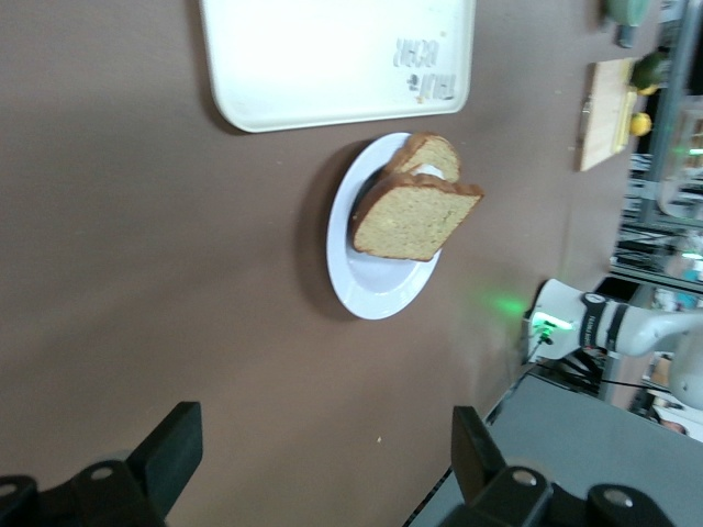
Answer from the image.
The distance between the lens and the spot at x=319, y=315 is 0.489 m.
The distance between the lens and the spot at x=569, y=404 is 1.031 m.
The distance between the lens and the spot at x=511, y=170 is 0.756 m.
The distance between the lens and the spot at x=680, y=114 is 1.801 m.
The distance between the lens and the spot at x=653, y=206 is 1.918 m.
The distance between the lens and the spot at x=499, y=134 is 0.695 m.
